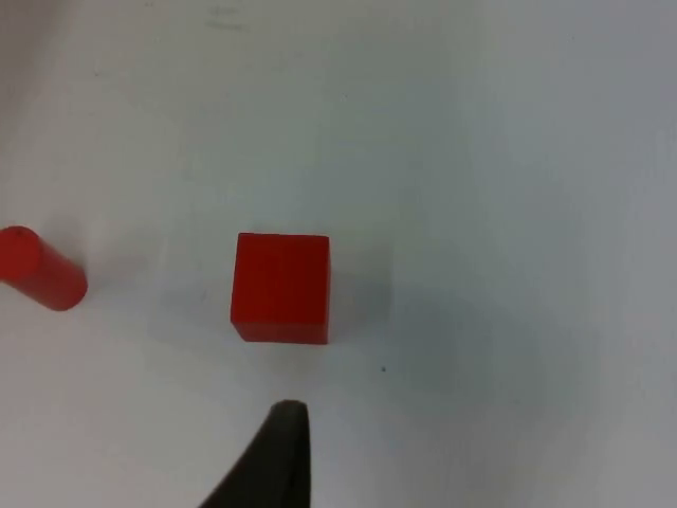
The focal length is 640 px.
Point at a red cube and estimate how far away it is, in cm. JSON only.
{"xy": [280, 289], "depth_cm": 32.3}
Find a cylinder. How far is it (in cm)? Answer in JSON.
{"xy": [41, 273], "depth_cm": 32.6}
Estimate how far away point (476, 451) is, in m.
0.347
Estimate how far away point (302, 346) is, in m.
0.367
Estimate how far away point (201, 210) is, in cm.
39.5
